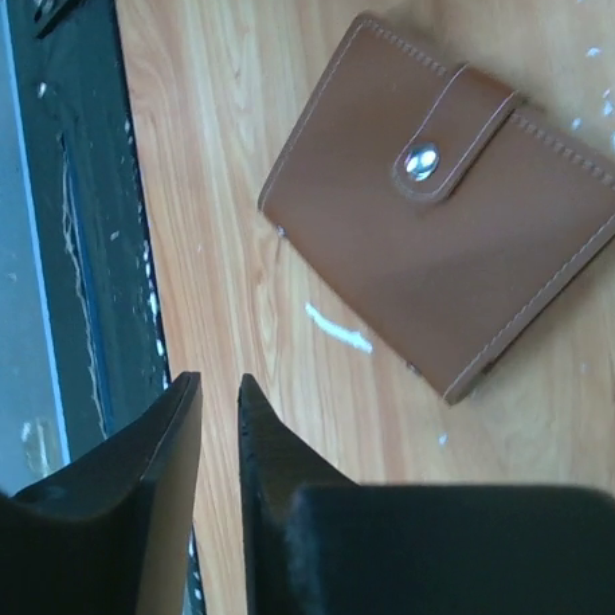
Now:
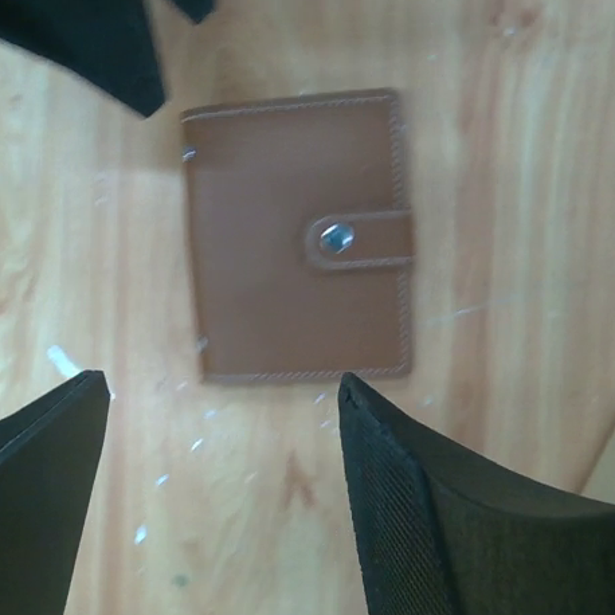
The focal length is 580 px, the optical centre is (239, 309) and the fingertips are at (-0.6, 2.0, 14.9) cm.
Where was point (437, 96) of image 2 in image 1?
out of view
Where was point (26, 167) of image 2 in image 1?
[254, 133]
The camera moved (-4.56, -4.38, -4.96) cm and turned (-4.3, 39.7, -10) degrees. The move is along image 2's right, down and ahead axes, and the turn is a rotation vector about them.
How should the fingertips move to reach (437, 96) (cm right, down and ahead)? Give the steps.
Match in image 1: out of view, so can't triangulate
Depth ≈ 21.5 cm
Right of the camera = (x - centre x) · depth / focal length = (437 - 239) · 21.5 / 580 = 7.3 cm
Down from the camera = (y - centre y) · depth / focal length = (96 - 309) · 21.5 / 580 = -7.9 cm
Offset = (right, down, depth) - fingertips = (7.3, -7.9, 21.5) - (-0.6, 2.0, 14.9) = (7.9, -9.9, 6.6) cm
Would the fingertips close on that exact spot? no
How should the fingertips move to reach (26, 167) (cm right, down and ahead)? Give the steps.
Match in image 1: (254, 133)
Lens distortion: small
With the camera's turn undone = (254, 133) rotated by (4.3, -39.7, 10) degrees = (-172, -4)
Disparity in x = -172 - 26 = -198 px
Pixels from centre = -172 - 239 = -411 px
Depth = (focal length · move right - pixels from centre · move ahead) / disparity = (580 · (-4.56) - (-411) · (-4.96)) / (-198) = (-2644.8 - 2038.56) / (-198) = -4683.36 / (-198) = 23.7 cm
Right of the camera = (x - centre x) · depth / focal length = (26 - 239) · 23.7 / 580 = -8.7 cm
Down from the camera = (y - centre y) · depth / focal length = (167 - 309) · 23.7 / 580 = -5.8 cm
Offset = (right, down, depth) - fingertips = (-8.7, -5.8, 23.7) - (-0.6, 2.0, 14.9) = (-8.1, -7.8, 8.8) cm
Would the fingertips close on that exact spot? no
